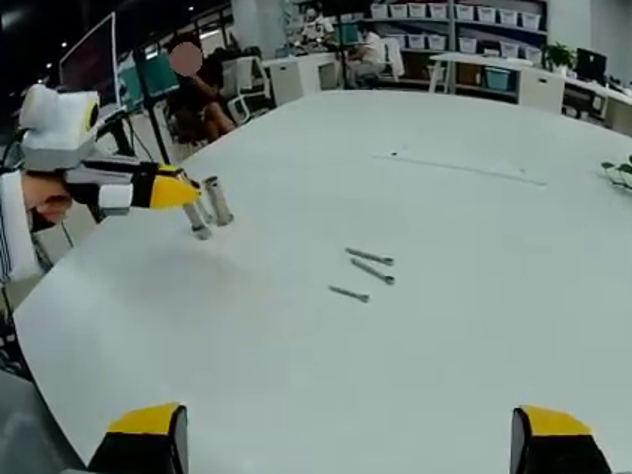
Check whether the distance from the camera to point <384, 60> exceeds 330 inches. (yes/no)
No.
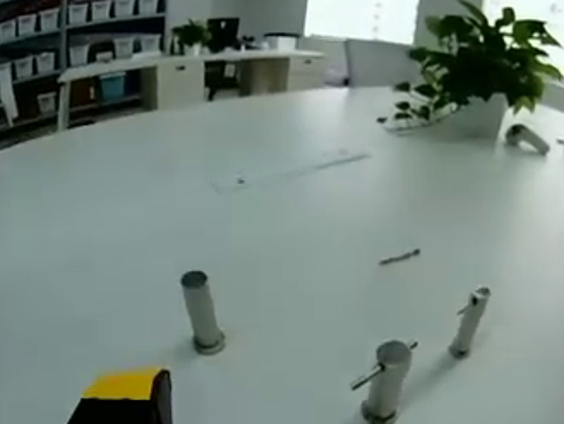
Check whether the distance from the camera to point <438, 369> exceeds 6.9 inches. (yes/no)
Yes.
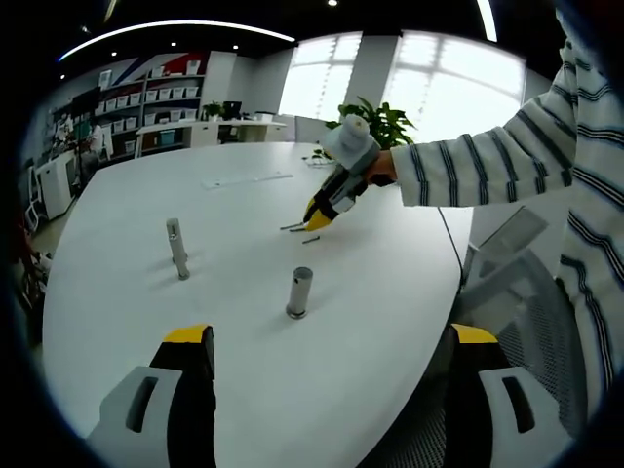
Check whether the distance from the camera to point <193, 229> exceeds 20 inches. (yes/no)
No.
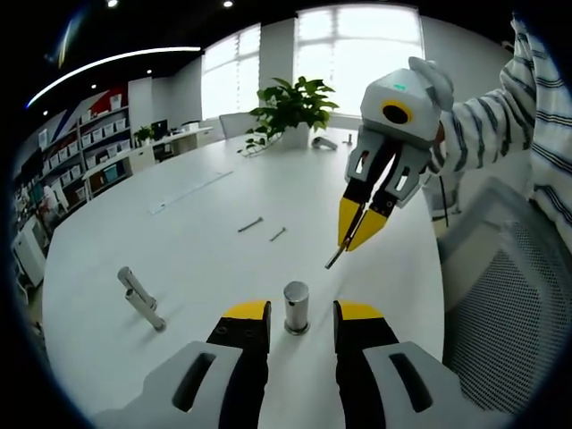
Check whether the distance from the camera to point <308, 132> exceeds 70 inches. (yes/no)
No.
